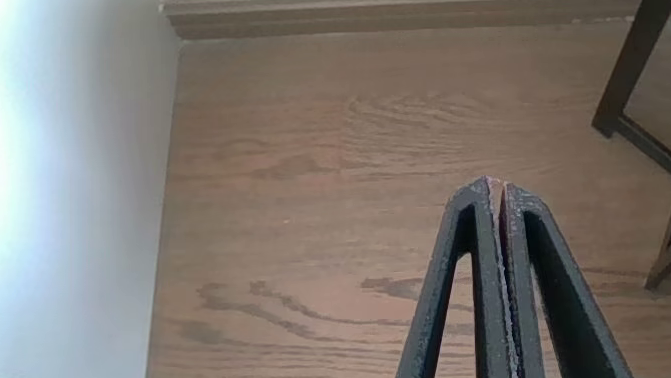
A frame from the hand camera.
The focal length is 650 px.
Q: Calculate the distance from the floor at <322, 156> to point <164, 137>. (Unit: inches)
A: 8.0 in
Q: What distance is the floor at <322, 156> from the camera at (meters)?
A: 0.865 m
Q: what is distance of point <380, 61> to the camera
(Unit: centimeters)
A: 90.6 cm
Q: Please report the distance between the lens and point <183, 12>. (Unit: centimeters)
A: 91.0 cm
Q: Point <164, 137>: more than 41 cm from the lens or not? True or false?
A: true
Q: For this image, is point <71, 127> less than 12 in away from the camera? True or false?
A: false
